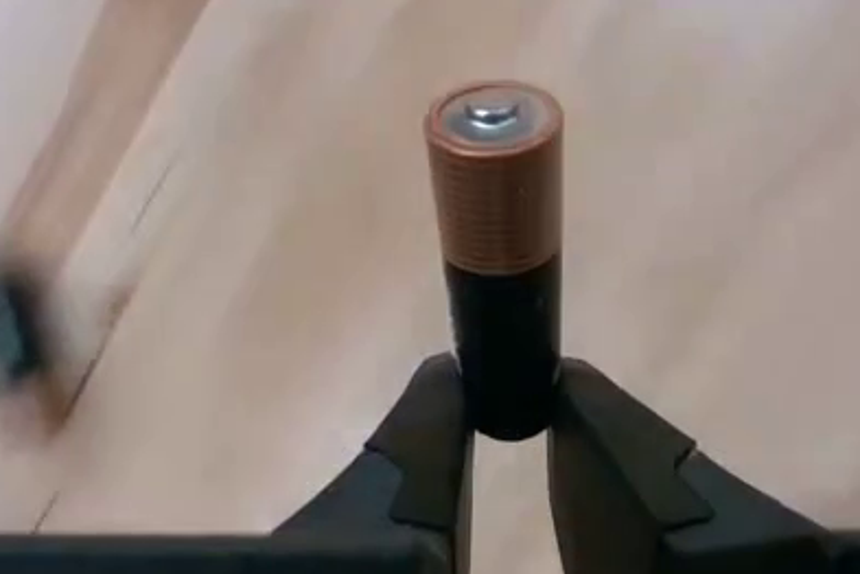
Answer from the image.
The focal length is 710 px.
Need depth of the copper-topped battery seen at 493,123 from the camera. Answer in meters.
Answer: 0.074
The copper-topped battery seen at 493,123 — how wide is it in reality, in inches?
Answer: 0.5
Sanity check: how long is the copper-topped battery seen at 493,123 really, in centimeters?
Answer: 2.1
